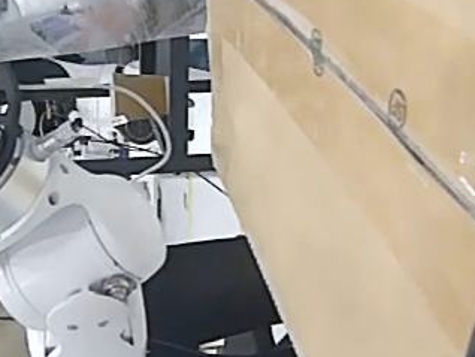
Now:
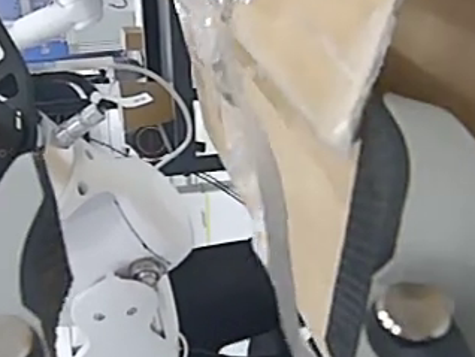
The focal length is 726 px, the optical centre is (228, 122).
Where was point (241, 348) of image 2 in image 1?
[216, 346]
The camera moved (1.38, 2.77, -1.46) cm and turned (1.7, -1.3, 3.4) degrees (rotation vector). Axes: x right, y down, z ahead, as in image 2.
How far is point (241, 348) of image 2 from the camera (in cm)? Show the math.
Same point in image 1: (216, 346)
Lens distortion: small
Corrected for the turn = (216, 346) rotated by (-1.7, 1.3, -3.4) degrees = (247, 370)
Parallax in y = 370 - 348 = 22 px
Pixels from centre = 370 - 122 = 248 px
Depth = (focal length * move down - pixels from centre * move ahead) / parallax = (726 * 2.77 - 248 * (-1.46)) / 22 = (2011.02 - (-362.08)) / 22 = 2373.1 / 22 = 107.9 cm
